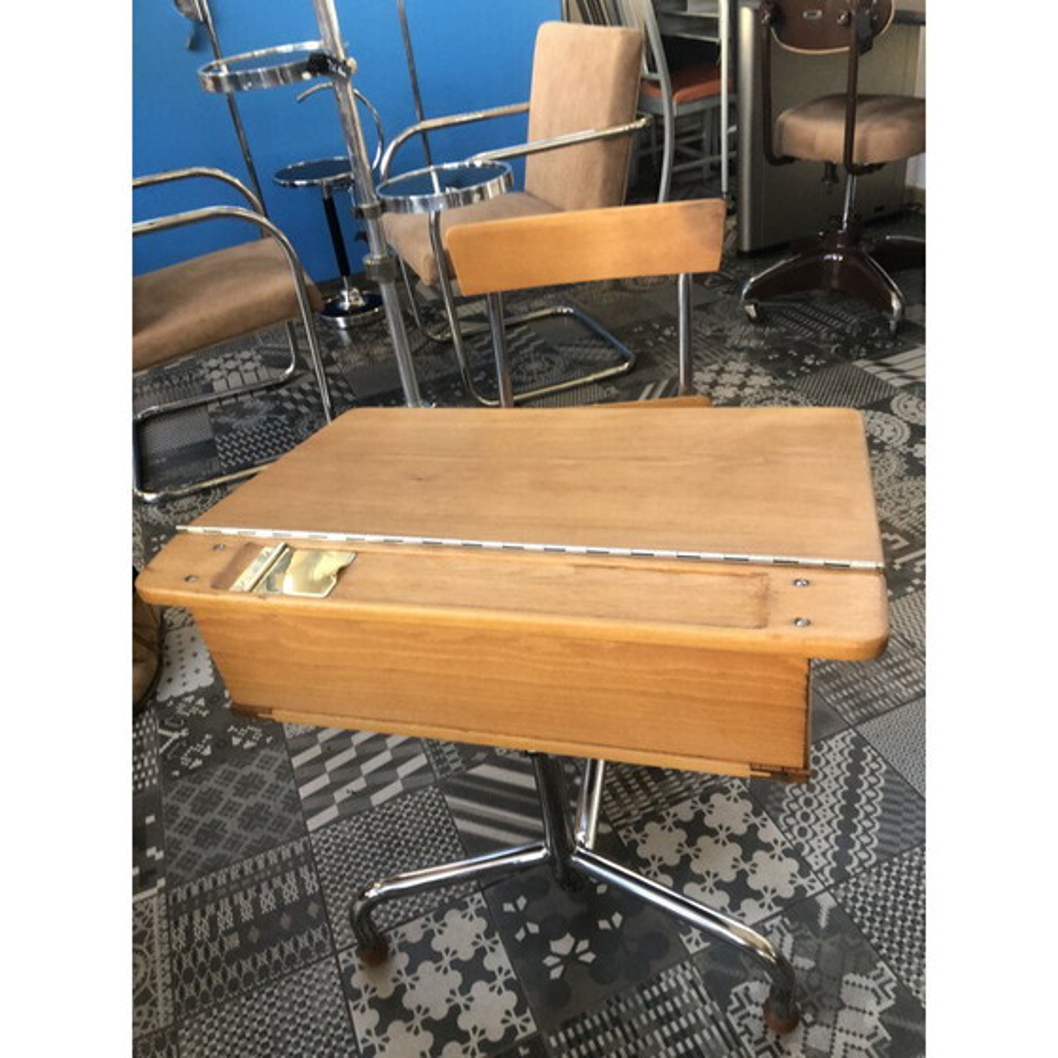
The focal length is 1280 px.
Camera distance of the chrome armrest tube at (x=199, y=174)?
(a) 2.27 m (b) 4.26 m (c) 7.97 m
a
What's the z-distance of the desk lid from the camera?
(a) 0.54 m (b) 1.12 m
b
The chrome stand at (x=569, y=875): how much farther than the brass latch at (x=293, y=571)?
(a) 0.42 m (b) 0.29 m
a
